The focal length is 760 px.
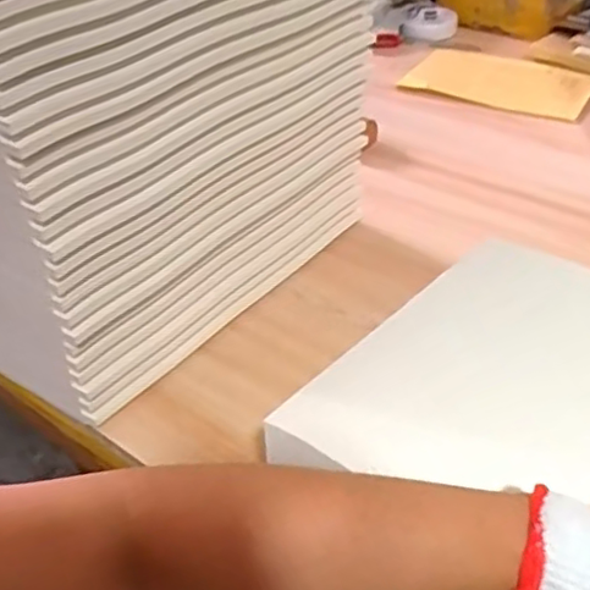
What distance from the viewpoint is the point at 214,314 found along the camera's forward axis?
0.648 metres

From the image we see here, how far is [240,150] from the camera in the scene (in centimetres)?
59.7

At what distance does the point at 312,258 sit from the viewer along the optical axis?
754 millimetres

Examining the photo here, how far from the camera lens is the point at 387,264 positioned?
0.730 meters

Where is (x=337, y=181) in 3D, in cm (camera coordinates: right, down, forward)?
(4.2, -11.0, 74.4)

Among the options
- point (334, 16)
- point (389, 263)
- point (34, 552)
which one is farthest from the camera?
point (389, 263)

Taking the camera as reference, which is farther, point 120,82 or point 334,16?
point 334,16

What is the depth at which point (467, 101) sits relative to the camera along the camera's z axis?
1.060m

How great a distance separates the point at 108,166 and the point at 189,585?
276mm

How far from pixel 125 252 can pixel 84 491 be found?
0.728 ft

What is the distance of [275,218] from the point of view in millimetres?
681

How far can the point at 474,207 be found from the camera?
0.871 m

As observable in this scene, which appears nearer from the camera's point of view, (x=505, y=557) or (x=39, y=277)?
(x=505, y=557)

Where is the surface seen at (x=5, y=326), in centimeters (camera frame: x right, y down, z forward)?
(-22.0, 2.5, 57.6)

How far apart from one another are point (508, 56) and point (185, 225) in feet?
2.592

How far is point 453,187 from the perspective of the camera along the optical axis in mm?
900

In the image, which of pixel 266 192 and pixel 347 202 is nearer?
pixel 266 192

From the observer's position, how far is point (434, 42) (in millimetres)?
1256

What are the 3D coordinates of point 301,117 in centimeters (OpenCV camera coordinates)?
(0.5, -14.9, 64.9)

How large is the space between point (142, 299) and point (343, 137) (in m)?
0.268

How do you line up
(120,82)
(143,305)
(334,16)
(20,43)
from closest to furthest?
1. (20,43)
2. (120,82)
3. (143,305)
4. (334,16)

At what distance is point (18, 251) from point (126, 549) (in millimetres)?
247

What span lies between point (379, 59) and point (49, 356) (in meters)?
0.798
